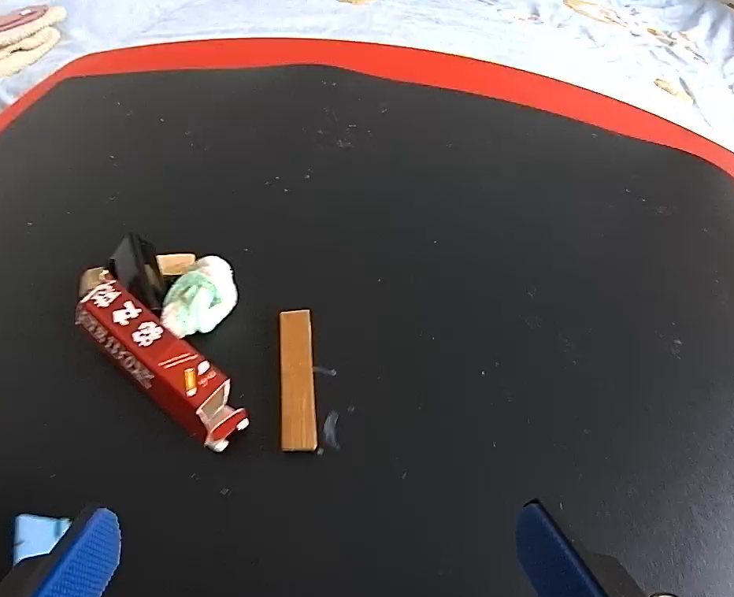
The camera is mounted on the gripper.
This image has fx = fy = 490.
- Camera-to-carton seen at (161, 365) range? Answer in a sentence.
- Its depth is about 6.5 inches.
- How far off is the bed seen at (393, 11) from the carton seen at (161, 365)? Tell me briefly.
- Looks like 28.0 inches.
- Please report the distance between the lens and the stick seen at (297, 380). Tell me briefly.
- 7.0 inches from the camera.
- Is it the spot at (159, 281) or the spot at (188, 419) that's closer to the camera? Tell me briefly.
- The spot at (188, 419).
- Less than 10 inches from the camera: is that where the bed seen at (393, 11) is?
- no
